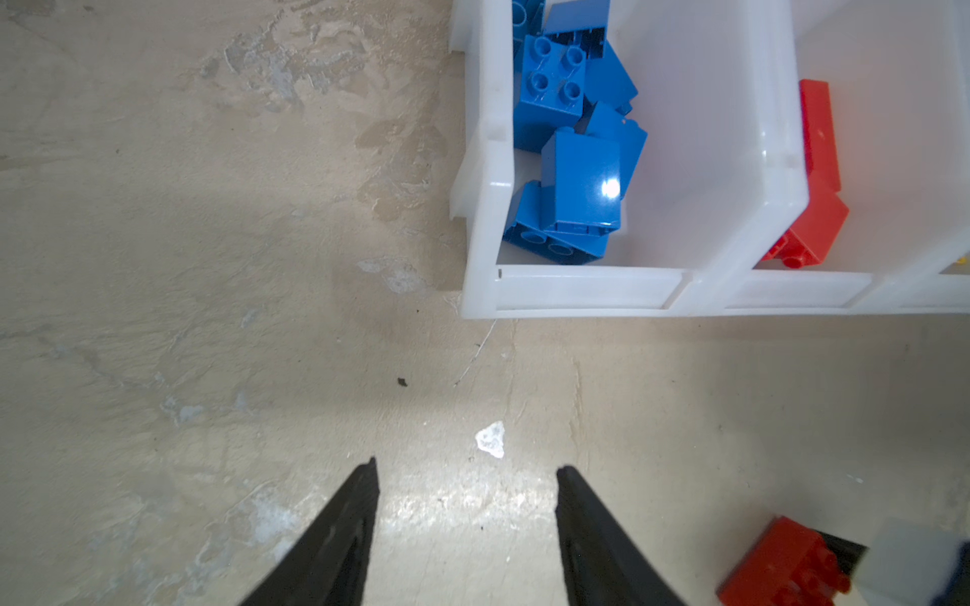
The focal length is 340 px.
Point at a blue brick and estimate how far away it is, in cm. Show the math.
Position in the image: (581, 160)
Endpoints: (542, 180), (619, 183)
Apparent span = sqrt((619 - 542)**2 + (183 - 180)**2) = 77 px
Actual span ~ 3.6 cm
Distance = focal length * actual span / apparent span = 340 * 3.6 / 77 = 15.9 cm
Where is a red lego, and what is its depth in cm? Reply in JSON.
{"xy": [789, 573], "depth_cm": 18.6}
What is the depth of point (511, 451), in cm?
18.1
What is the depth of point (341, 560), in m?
0.071
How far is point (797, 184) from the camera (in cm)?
13.3
